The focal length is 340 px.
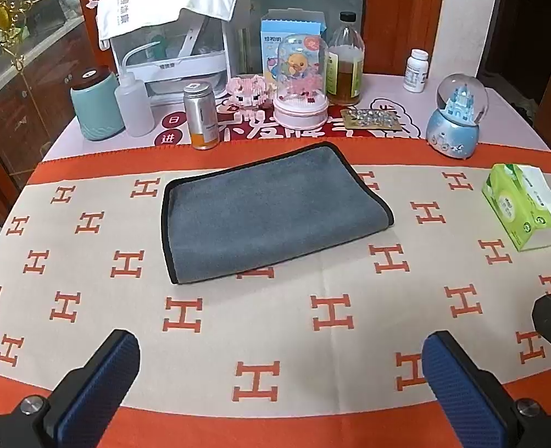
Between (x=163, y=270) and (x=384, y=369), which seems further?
(x=163, y=270)

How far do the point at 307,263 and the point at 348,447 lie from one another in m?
0.228

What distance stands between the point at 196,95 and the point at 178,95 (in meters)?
0.232

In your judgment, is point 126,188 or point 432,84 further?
point 432,84

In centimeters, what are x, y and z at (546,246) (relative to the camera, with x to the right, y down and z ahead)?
(44.0, 3.1, 41.9)

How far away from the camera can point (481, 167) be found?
21.55 inches

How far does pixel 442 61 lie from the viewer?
2.501 ft

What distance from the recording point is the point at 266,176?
514 millimetres

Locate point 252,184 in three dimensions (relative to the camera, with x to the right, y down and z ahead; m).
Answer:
(-0.034, -0.058, 0.505)

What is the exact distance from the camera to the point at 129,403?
0.309m

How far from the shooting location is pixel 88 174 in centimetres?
56.3

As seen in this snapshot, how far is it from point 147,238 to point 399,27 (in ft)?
2.494

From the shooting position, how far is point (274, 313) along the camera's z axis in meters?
0.380

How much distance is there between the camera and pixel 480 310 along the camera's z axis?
36.7cm

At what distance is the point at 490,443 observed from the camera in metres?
0.060

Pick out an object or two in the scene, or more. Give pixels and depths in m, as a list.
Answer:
- orange-banded metal can [201, 115]: 0.538 m
- table [334, 415]: 0.301 m

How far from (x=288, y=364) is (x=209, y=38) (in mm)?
606

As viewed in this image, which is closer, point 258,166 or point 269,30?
point 258,166
